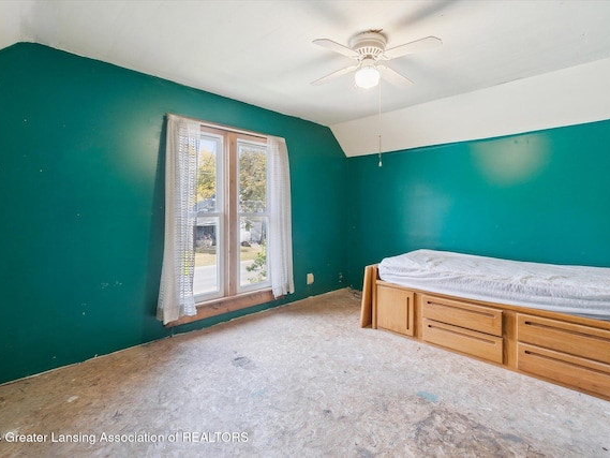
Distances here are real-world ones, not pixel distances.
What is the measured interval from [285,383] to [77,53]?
291 centimetres

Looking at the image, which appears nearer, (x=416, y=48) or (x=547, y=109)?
(x=416, y=48)

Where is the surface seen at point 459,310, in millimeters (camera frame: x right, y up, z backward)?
(1307, -687, -2503)

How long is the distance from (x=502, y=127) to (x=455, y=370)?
8.08 feet

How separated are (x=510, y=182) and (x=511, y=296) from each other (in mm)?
1460

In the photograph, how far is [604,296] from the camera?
1877mm

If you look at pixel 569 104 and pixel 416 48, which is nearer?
pixel 416 48

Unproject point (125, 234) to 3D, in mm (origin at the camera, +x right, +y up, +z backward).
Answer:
(-1529, -46, -2632)

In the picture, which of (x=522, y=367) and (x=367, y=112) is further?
(x=367, y=112)

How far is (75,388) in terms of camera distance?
6.82 ft

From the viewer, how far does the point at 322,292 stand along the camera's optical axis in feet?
14.0

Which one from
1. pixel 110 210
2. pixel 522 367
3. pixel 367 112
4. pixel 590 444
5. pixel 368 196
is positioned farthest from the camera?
pixel 368 196

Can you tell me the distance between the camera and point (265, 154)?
366cm

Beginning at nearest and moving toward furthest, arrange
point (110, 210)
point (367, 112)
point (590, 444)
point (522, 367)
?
point (590, 444)
point (522, 367)
point (110, 210)
point (367, 112)

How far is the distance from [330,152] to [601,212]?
305 cm

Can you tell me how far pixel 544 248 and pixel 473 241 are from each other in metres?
0.66

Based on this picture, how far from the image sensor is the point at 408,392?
199cm

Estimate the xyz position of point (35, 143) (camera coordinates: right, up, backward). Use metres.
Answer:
(-1.92, 0.61, -2.22)

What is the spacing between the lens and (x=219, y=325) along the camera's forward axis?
3.19 metres

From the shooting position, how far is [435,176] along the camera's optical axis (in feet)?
12.2

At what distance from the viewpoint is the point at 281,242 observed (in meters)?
3.61

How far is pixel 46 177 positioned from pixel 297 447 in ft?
8.15

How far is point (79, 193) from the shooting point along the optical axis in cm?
241
